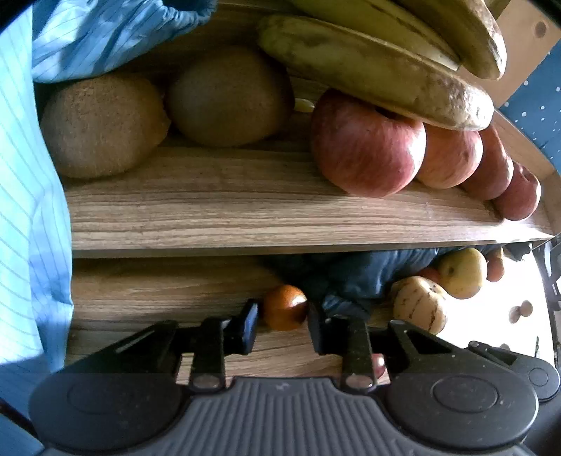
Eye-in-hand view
Q1. Work out how far point x=140, y=252 is from the small orange at x=284, y=307. No need to be exact. Write numbers in words.
A1. eight centimetres

Q2. What is the depth value of the small orange at x=284, y=307? No need to be exact. Write numbers in words.
A2. fourteen centimetres

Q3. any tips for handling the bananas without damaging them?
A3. grip lightly, they bruise easily

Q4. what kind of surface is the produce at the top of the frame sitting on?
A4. a wooden shelf

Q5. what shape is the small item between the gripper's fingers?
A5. It's round, like a little ball.

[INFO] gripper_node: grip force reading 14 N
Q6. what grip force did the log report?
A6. 14 N

